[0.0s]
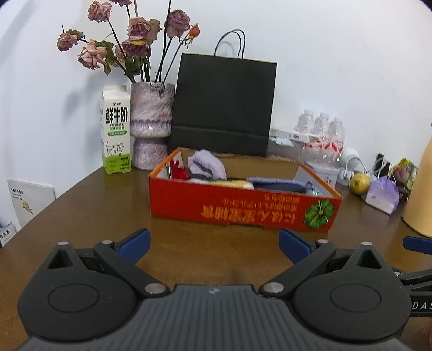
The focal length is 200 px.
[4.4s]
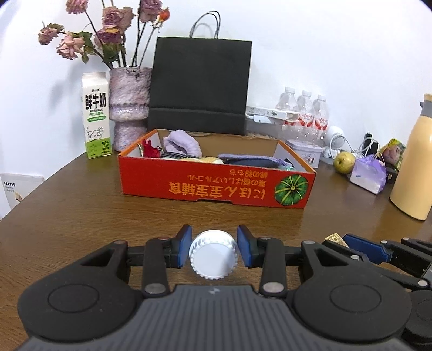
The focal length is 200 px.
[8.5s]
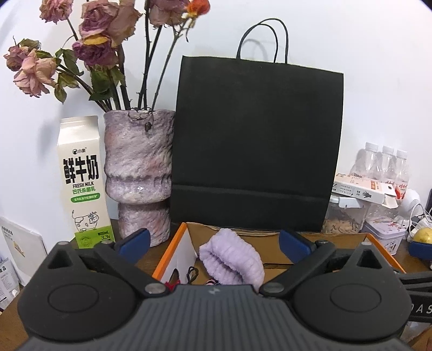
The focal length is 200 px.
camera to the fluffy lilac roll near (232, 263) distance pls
~238 mm

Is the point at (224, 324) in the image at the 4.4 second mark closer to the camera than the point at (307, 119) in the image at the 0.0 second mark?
Yes

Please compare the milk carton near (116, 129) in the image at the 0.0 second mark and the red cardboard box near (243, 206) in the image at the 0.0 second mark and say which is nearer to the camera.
The red cardboard box

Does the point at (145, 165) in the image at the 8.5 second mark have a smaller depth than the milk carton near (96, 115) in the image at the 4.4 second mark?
Yes

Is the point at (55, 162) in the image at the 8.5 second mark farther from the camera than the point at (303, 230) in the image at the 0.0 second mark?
Yes

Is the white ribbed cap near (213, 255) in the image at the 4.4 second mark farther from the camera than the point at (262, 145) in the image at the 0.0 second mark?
No

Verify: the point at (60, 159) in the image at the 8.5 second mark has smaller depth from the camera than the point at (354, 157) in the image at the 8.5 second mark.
Yes

